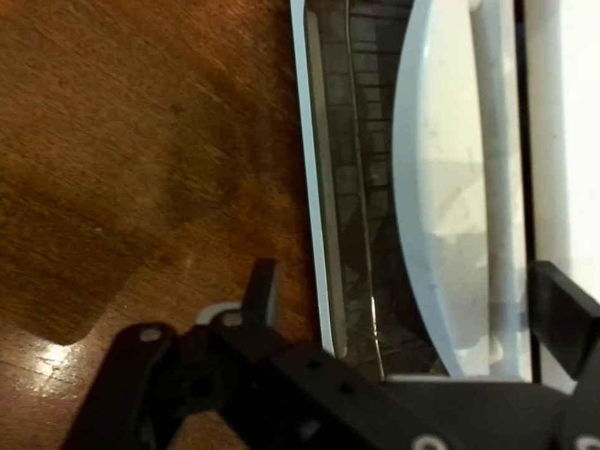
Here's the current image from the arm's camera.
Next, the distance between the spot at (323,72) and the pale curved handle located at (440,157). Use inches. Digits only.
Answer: 7.3
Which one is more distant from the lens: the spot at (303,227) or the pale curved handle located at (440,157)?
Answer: spot at (303,227)
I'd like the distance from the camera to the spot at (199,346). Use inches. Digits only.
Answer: 4.4
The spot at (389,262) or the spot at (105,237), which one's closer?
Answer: spot at (105,237)
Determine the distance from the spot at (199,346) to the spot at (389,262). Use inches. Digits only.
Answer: 9.3
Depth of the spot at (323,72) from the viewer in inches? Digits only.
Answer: 11.7
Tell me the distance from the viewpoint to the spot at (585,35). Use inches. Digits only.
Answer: 6.2
